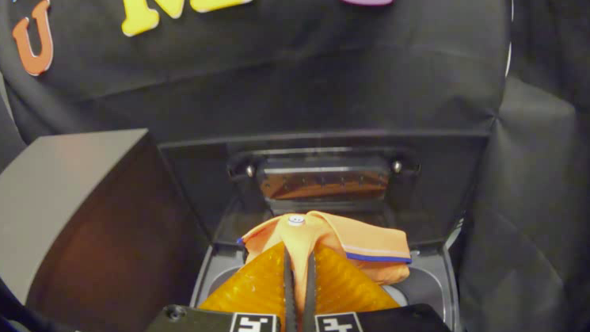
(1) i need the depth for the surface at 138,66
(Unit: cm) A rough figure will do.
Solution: From the viewpoint of this photo, the surface at 138,66 is 50 cm away.
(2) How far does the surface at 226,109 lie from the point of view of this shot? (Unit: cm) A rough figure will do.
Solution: The surface at 226,109 sits 60 cm from the camera.
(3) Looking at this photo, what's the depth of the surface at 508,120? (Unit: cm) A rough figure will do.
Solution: Looking through the camera, the surface at 508,120 is about 46 cm away.
